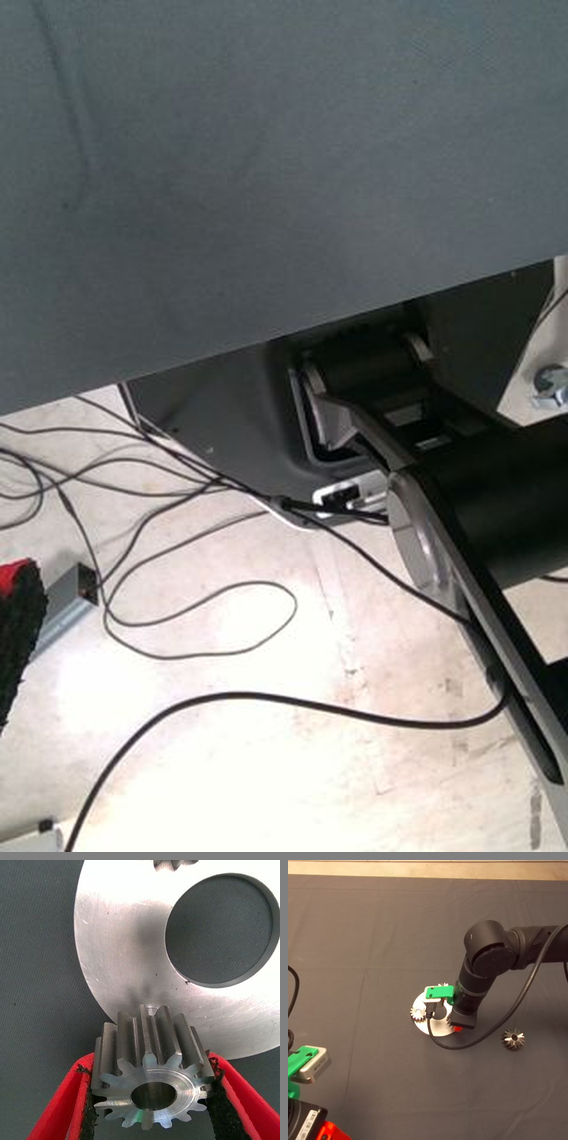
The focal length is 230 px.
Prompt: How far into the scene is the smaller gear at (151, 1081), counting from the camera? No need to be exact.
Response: The smaller gear at (151, 1081) sits about 8 centimetres away.

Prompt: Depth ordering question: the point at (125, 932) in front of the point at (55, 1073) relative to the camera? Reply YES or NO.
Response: YES

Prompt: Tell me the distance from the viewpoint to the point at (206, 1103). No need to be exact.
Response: About 9 centimetres from the camera.

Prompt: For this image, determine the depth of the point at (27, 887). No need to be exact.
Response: 11 centimetres, roughly.

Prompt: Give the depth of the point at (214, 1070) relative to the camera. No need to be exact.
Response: Roughly 8 centimetres.

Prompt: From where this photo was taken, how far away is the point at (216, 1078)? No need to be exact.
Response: That's 8 centimetres.

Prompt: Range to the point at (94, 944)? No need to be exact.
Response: It's roughly 11 centimetres from the lens.

